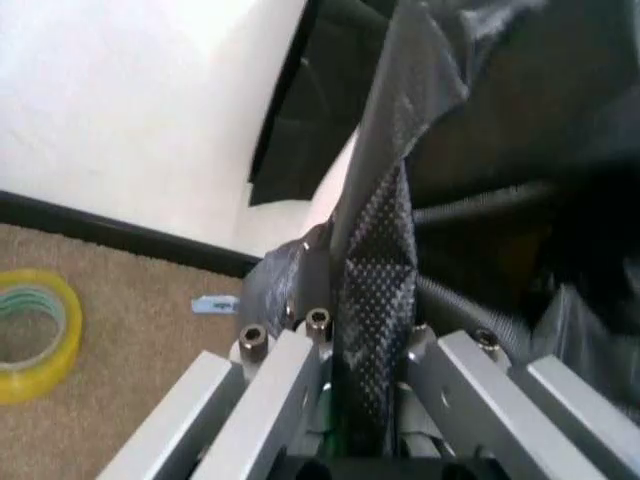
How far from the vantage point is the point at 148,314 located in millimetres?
524

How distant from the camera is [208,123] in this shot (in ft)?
1.38

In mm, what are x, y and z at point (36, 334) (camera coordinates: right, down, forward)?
(-374, 90, 427)

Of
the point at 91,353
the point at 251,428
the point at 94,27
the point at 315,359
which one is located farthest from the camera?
the point at 91,353

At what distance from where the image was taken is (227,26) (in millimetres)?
348

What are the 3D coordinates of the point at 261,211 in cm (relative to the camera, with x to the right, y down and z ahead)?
(-9.3, -4.0, 53.8)

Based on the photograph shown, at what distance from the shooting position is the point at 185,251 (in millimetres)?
568

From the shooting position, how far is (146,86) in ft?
1.23

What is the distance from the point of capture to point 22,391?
38.5 cm

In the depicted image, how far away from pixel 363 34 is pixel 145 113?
0.27 meters

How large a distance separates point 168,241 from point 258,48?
0.30 metres

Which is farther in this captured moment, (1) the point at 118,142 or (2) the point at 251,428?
(1) the point at 118,142

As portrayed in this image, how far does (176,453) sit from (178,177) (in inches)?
17.85

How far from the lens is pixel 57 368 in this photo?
1.332 feet

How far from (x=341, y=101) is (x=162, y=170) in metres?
0.26

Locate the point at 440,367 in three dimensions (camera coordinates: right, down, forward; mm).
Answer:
(31, 23, 81)

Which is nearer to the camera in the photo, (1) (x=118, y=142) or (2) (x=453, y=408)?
(2) (x=453, y=408)

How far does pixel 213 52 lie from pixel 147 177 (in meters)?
0.18

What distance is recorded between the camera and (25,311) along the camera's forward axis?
0.43m

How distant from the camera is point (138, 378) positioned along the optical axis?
0.48m

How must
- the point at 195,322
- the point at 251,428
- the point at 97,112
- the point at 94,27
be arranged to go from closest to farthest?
the point at 251,428, the point at 94,27, the point at 97,112, the point at 195,322

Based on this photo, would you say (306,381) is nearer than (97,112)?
Yes

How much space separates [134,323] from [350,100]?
1.359 ft
